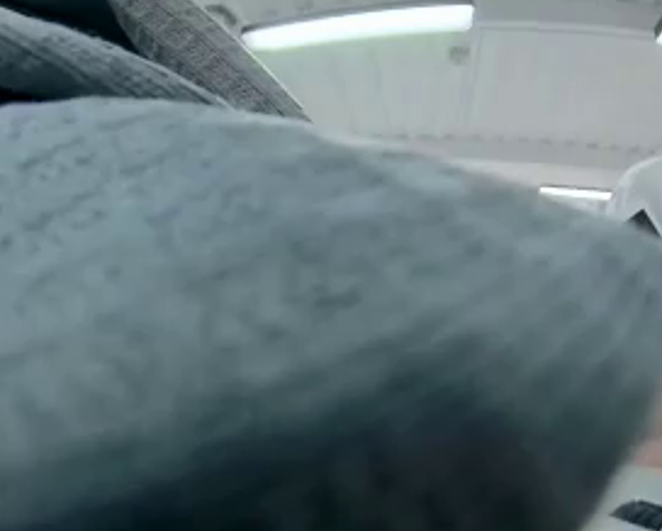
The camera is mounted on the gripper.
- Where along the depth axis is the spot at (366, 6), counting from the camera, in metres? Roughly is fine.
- 1.6 metres
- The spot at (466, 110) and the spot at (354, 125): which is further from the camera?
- the spot at (354, 125)
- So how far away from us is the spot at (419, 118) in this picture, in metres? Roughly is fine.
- 3.4 metres
